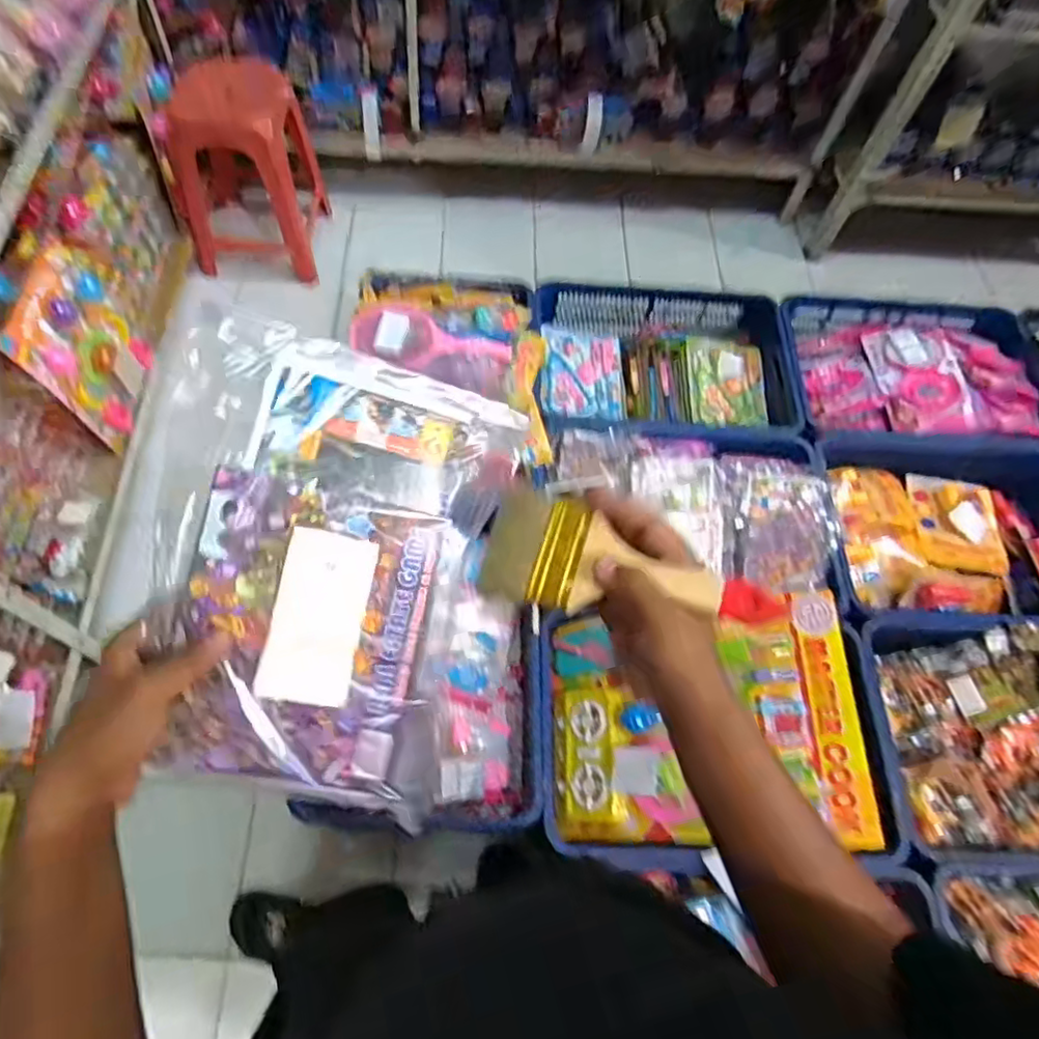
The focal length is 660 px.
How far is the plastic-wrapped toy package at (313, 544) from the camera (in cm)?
43.6
